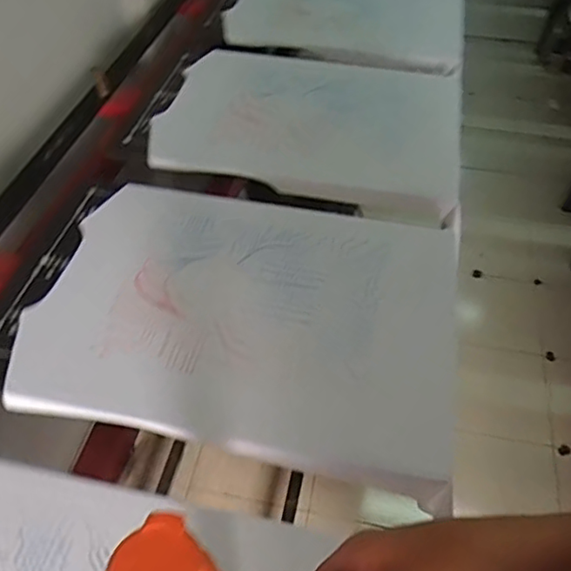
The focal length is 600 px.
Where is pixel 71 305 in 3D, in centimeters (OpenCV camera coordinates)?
(-28.6, 2.6, 79.9)

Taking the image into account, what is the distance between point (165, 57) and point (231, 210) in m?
0.620

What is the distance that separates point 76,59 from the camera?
1.233 metres

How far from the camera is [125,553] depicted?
0.364 metres

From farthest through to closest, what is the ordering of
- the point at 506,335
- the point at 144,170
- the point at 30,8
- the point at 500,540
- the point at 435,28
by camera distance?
the point at 506,335, the point at 435,28, the point at 30,8, the point at 144,170, the point at 500,540

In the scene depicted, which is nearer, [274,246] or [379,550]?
[379,550]

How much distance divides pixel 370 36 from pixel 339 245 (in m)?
0.790

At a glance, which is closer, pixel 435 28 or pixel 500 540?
pixel 500 540

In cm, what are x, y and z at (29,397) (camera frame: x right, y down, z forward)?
(-30.3, 13.2, 70.4)

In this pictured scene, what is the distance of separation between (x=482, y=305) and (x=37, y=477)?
170.3cm

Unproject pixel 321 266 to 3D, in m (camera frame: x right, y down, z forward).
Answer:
(0.051, -0.026, 0.836)

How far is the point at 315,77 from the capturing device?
122.3 centimetres

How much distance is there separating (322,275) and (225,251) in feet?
0.494

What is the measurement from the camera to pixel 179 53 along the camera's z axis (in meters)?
1.382

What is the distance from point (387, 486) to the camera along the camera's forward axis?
0.671 metres

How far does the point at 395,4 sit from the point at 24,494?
1276 mm

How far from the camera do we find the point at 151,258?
848 millimetres

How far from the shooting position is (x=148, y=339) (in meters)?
0.757

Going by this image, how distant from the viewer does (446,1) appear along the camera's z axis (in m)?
1.404

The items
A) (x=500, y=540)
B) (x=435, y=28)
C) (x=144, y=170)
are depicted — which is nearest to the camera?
(x=500, y=540)

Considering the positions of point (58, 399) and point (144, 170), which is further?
point (144, 170)

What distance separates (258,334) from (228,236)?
0.196 metres

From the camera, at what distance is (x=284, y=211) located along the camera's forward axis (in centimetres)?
93.9
